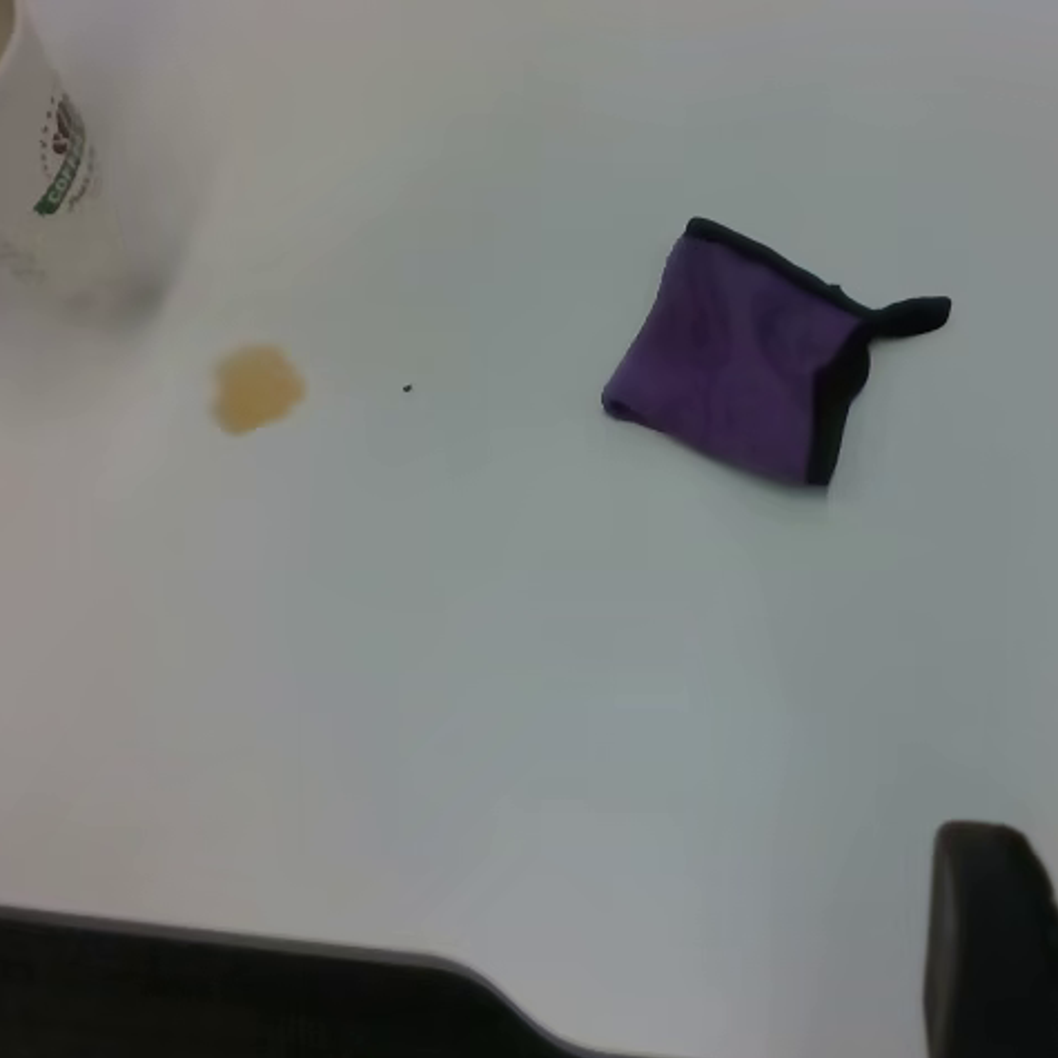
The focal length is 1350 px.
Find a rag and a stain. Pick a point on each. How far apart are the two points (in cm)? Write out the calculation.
Rag: pixel (753, 379), depth ≈ 59.2 cm
Stain: pixel (257, 393), depth ≈ 59.5 cm
Difference across the image ≈ 21.7 cm
Depth difference = 59.5 − 59.2 = 0.3 cm
Straight-line distance = √(difference across the image² + depth difference²) = √(21.7² + 0.3²) = 21.7 cm
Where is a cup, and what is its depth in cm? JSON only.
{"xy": [34, 170], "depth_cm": 52.2}
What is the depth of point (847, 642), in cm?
53.8
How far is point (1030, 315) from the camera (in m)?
0.624
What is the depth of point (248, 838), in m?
0.495
